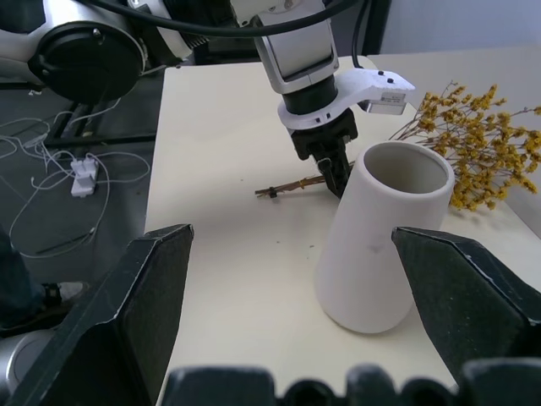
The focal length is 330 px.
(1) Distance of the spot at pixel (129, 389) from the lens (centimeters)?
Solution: Roughly 6.3 centimeters.
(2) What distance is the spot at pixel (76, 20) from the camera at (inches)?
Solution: It's about 8.2 inches away.
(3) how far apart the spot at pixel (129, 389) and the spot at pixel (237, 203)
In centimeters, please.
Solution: roughly 31.0 centimeters
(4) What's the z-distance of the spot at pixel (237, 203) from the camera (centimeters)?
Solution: About 37.1 centimeters from the camera.
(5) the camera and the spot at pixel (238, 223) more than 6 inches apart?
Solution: yep
